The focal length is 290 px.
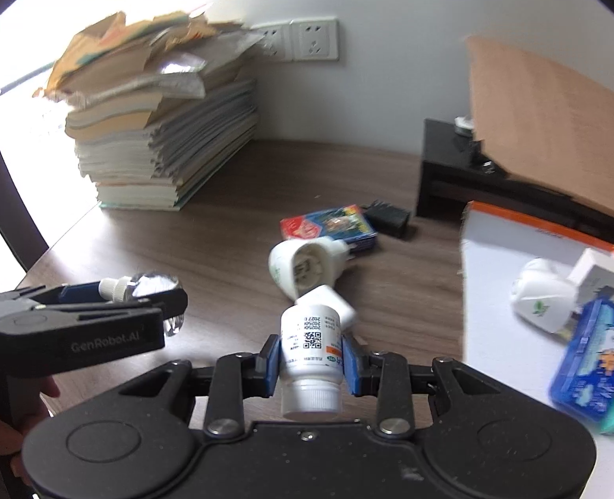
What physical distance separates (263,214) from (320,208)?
72 millimetres

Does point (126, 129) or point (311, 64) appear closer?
point (126, 129)

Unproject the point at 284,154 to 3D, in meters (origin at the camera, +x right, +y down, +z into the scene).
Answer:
(-0.040, -0.174, 0.517)

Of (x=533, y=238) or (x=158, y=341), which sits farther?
(x=533, y=238)

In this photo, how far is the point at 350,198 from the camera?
0.385 metres

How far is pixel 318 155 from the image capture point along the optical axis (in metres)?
0.503

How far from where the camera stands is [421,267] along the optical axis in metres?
0.281

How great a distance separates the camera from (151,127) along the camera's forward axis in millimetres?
310

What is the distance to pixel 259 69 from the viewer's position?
0.502m

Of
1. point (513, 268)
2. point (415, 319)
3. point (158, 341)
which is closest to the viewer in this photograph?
point (158, 341)

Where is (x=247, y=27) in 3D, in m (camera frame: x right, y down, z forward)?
(-0.114, -0.432, 0.441)

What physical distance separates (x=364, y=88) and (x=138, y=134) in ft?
1.236

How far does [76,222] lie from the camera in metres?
0.429

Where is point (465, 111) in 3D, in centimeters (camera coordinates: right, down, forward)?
(27.0, -24.2, 41.3)

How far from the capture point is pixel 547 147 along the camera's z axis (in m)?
0.256

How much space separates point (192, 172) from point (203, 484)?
1.392 feet

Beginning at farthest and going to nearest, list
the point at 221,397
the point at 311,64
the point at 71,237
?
1. the point at 311,64
2. the point at 71,237
3. the point at 221,397

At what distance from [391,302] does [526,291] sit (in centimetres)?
12.5

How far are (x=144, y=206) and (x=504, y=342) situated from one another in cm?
50.3

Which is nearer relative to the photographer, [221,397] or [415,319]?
[221,397]

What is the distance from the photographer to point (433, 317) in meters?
0.235

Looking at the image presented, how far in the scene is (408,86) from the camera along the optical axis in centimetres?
42.9

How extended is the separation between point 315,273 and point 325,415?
0.149 metres
